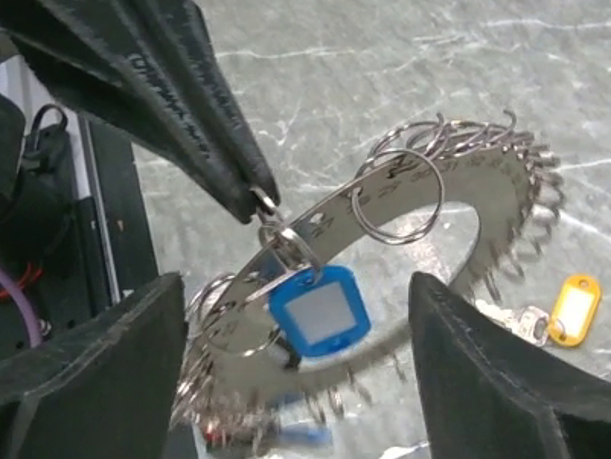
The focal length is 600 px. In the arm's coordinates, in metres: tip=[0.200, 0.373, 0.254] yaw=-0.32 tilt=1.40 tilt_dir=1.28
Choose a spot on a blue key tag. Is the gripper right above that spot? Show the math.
Blue key tag: pixel (302, 317)
Where the gripper would land: (301, 297)
Offset right in the image ~ -0.001 m
Offset up in the image ~ -0.003 m
Image right, in the arm's axes = (cos(yaw), sin(yaw)) = (cos(-0.32), sin(-0.32)) = (0.949, -0.315)
Image up, in the arm's axes = (-sin(yaw), cos(yaw)) = (0.315, 0.949)
Move = offset right * image right + offset up * image up = -0.001 * (0.949, -0.315) + (-0.003) * (0.315, 0.949) = (-0.002, -0.003) m
New position = tip + move = (0.200, 0.373) + (-0.002, -0.003) = (0.198, 0.370) m
Distance to move = sqrt((-0.002)**2 + (-0.003)**2) = 0.004 m
Lined up (within 0.02 m)? 0.004 < 0.02, so yes
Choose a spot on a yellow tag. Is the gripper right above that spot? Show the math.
Yellow tag: pixel (581, 295)
Where the gripper would land: (301, 297)
Offset right in the image ~ 0.122 m
Offset up in the image ~ 0.080 m
Image right, in the arm's axes = (cos(yaw), sin(yaw)) = (cos(-0.32), sin(-0.32)) = (0.949, -0.315)
Image up, in the arm's axes = (-sin(yaw), cos(yaw)) = (0.315, 0.949)
Move = offset right * image right + offset up * image up = 0.122 * (0.949, -0.315) + 0.080 * (0.315, 0.949) = (0.141, 0.037) m
New position = tip + move = (0.200, 0.373) + (0.141, 0.037) = (0.341, 0.410) m
Distance to move = sqrt(0.141**2 + 0.037**2) = 0.146 m
Lined up (within 0.02 m)? 0.146 >= 0.02, so no
